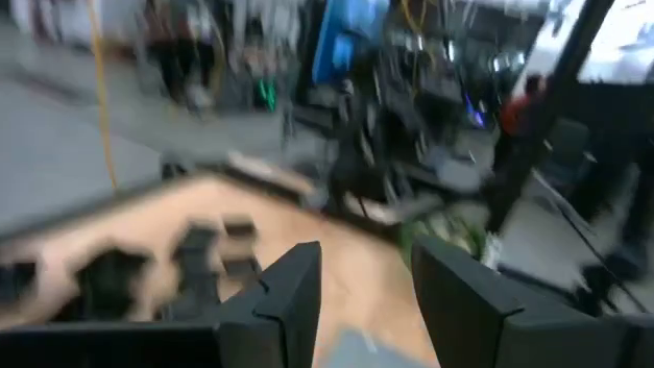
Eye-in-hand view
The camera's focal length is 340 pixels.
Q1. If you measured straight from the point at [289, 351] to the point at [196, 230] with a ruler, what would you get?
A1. ~0.63 meters

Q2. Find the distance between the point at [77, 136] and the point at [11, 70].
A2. ~1.93 meters

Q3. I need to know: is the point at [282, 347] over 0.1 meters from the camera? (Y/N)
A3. N

